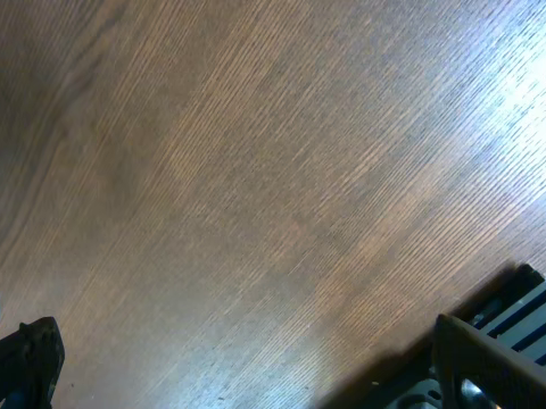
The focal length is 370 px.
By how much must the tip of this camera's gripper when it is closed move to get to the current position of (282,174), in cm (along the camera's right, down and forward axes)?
(1.5, -5.6, 16.9)

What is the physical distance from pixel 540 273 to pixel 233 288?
221 mm

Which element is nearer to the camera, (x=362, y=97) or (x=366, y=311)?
(x=362, y=97)

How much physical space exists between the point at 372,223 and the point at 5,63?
0.949 feet

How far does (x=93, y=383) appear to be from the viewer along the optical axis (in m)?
0.35

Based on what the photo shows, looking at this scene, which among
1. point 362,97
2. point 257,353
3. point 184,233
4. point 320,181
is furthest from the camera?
point 257,353

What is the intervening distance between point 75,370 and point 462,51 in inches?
16.41

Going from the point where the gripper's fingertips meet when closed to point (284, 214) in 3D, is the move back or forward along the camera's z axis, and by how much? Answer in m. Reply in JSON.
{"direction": "forward", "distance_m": 0.179}

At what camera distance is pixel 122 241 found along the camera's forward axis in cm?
29.2

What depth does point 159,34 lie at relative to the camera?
0.23m

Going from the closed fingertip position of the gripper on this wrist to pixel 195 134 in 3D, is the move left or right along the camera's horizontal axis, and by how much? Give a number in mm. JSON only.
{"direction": "left", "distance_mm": 46}

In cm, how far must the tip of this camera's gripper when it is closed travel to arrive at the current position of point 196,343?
25.0

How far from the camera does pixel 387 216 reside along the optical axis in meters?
0.27

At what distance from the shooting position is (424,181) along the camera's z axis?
0.846 ft

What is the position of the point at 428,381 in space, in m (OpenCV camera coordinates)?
(0.114, 0.131, 0.284)

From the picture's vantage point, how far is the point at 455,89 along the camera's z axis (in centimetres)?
23.7

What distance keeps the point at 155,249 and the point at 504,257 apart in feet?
0.84

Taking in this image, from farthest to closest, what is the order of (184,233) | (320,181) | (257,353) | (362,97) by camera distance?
(257,353) → (184,233) → (320,181) → (362,97)

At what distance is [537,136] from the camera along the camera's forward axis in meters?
0.24

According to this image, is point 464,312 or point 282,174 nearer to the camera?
point 282,174

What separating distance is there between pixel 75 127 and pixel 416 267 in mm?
272

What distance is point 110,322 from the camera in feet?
1.05

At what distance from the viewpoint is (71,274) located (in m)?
0.31

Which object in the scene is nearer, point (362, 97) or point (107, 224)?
point (362, 97)

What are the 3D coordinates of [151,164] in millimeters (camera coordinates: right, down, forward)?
(-90, -30, 267)

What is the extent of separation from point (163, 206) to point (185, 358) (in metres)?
0.15

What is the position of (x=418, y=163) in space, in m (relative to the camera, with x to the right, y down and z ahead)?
(0.095, -0.028, 0.254)
